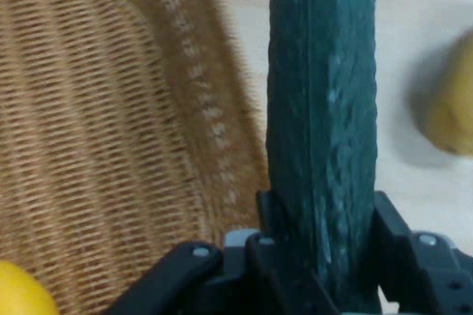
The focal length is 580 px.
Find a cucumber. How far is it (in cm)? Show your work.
Pixel: (321, 100)
Endpoints: (267, 92), (375, 92)
Size in the image = 375 - 267 = 108 px
True size ≈ 3.0 cm
Distance = focal length × true size / size in the image = 580 × 3.0 / 108 = 16.1 cm
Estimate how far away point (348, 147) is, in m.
0.155
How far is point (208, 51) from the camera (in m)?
0.361
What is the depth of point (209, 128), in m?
0.370
